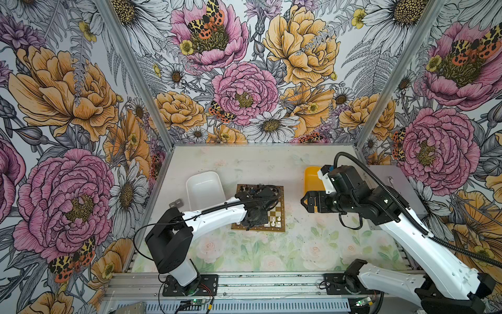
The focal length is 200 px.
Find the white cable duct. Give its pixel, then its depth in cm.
(329, 307), 71.3 cm
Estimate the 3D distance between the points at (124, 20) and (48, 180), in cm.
65.7
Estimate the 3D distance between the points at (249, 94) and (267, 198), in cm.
60.8
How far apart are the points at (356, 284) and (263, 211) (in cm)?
38.9
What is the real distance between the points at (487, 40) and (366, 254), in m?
0.82
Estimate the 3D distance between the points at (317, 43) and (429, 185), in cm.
74.1
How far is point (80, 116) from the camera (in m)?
0.64
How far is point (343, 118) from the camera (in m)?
1.15
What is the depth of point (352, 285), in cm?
66.3
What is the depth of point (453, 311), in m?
0.39
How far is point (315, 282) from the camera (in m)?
0.78
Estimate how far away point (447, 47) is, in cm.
71.2
